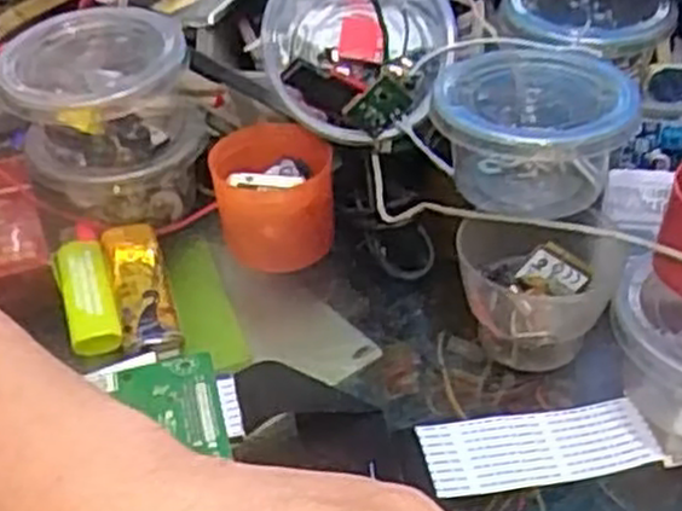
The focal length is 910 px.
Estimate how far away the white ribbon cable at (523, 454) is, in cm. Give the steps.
Edges: (426, 464), (652, 432)
True span ≈ 8.4 cm
Apparent span = √((652 − 426)² + (464 − 432)²) = 228 px
Distance = focal length × true span ÷ apparent span = 910 × 8.4 ÷ 228 = 33.5 cm
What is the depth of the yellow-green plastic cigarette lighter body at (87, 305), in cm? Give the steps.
Edges: (75, 240), (100, 356)
True span ≈ 4.9 cm
Apparent span = √((100 − 75)² + (356 − 240)²) = 119 px
Distance = focal length × true span ÷ apparent span = 910 × 4.9 ÷ 119 = 37.5 cm
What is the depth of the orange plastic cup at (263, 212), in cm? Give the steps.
Edges: (270, 122), (270, 273)
True span ≈ 6.7 cm
Apparent span = 273 − 122 = 151 px
Distance = focal length × true span ÷ apparent span = 910 × 6.7 ÷ 151 = 40.4 cm
